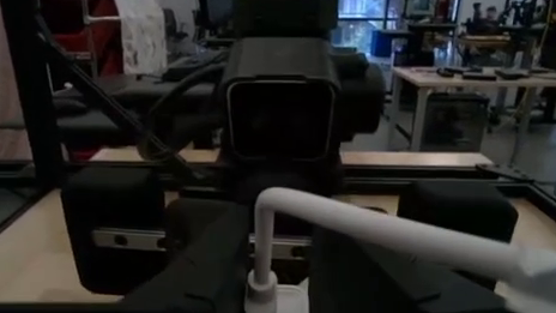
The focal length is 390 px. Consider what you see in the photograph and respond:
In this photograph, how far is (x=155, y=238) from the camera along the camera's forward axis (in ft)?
0.58

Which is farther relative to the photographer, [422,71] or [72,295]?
[422,71]

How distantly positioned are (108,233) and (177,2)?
3.61 m

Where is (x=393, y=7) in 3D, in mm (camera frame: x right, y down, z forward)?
(1399, -1810, 4813)

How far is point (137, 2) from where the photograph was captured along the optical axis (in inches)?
83.44

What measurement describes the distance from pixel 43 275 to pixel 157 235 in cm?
28.9

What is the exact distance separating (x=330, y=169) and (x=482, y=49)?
12.788 feet

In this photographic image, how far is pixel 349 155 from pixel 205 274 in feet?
2.28

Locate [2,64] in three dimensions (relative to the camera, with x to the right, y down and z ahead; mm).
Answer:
(-1274, -428, 1688)

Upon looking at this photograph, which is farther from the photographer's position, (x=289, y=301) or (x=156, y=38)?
(x=156, y=38)

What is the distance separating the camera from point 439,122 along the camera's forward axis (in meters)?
2.89

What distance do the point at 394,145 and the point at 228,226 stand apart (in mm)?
3116

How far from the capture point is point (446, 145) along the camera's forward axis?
9.774 feet

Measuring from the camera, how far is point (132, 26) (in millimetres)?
2032

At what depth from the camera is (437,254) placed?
6.3 cm

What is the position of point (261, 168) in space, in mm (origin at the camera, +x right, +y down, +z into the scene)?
(-8, 6, 188)

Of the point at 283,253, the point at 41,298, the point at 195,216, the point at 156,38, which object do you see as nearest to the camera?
the point at 195,216

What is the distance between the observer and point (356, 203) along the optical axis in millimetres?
570

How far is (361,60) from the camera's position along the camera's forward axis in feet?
0.62

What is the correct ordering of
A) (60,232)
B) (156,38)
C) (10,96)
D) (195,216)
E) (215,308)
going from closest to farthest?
(215,308), (195,216), (60,232), (10,96), (156,38)

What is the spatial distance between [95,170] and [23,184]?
1.576 ft

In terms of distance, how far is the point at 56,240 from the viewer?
1.454 ft

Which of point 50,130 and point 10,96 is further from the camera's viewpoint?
point 10,96
